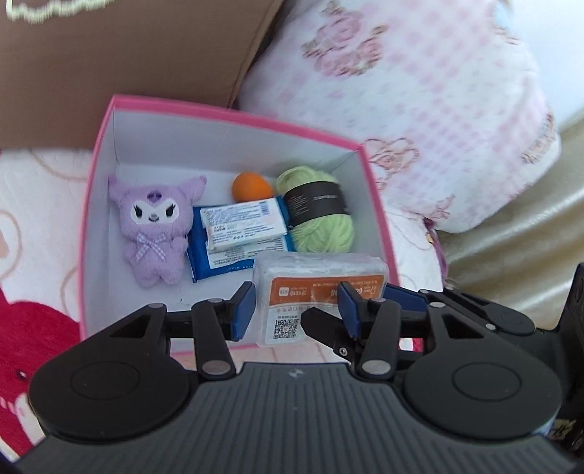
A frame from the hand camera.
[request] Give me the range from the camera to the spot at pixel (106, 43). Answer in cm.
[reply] Approximately 14.1 centimetres.
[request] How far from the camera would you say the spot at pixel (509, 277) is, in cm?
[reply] Approximately 60.1 centimetres.
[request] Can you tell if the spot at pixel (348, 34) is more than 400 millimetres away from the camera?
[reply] No.
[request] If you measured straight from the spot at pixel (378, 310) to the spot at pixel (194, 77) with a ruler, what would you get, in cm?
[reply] Approximately 23.2 centimetres.
